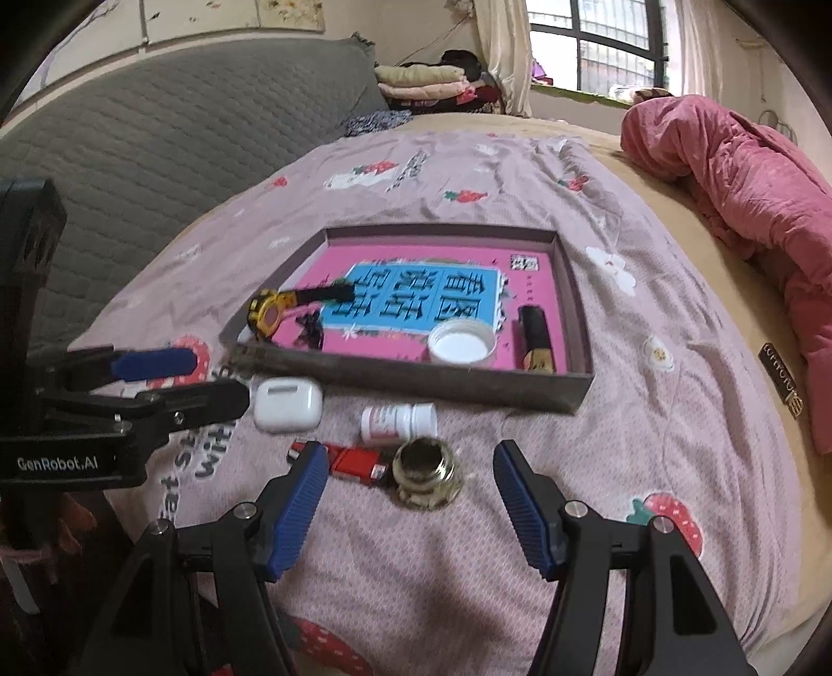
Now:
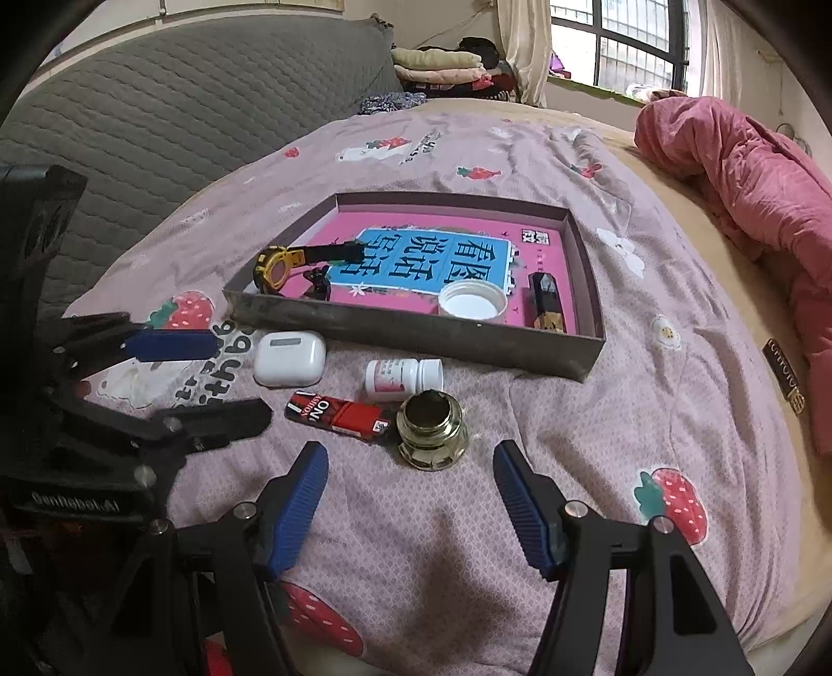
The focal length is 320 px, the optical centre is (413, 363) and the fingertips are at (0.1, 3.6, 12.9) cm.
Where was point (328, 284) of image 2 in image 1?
[321, 328]
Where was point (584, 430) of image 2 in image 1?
[575, 465]
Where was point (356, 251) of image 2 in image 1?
[347, 291]
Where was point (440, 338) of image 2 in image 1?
[431, 382]
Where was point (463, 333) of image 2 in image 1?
[454, 376]
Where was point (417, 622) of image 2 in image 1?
[421, 650]
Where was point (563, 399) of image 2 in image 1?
[554, 435]
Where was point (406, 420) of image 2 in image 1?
[402, 467]
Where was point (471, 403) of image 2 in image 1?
[465, 443]
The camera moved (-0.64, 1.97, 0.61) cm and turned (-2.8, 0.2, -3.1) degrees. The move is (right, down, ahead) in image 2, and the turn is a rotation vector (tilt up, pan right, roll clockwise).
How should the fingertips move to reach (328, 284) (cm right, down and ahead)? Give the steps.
In image 1: (321, 328)
Lens distortion: too large to triangulate
Estimated depth ≈ 26.7 cm
Right of the camera ≈ -7.4 cm
Down from the camera ≈ -7.0 cm
Offset = (right, down, depth) − fingertips = (-7.4, -7.0, 26.7) − (0.1, 3.6, 12.9) = (-7.5, -10.6, 13.8) cm
Between the fingers? no
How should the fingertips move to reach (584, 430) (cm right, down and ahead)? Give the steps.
In image 1: (575, 465)
Lens distortion: too large to triangulate
Estimated depth ≈ 16.9 cm
Right of the camera ≈ 10.3 cm
Down from the camera ≈ 4.0 cm
Offset = (right, down, depth) − fingertips = (10.3, 4.0, 16.9) − (0.1, 3.6, 12.9) = (10.2, 0.4, 4.0) cm
Between the fingers? no
